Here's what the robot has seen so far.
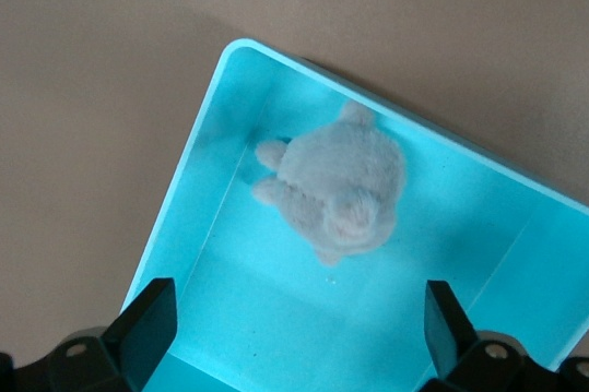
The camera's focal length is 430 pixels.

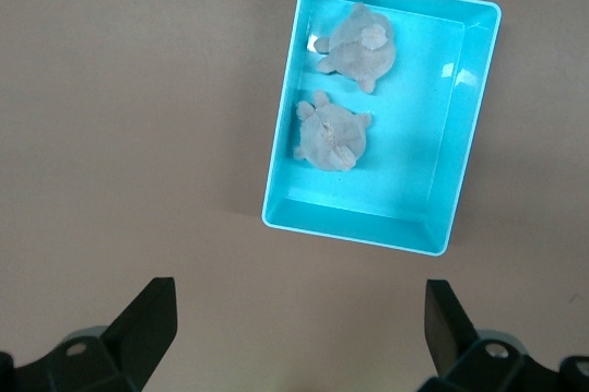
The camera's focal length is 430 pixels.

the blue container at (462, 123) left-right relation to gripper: right
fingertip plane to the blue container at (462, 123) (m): 0.394
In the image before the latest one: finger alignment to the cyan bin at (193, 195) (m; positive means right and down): [-0.078, -0.019]
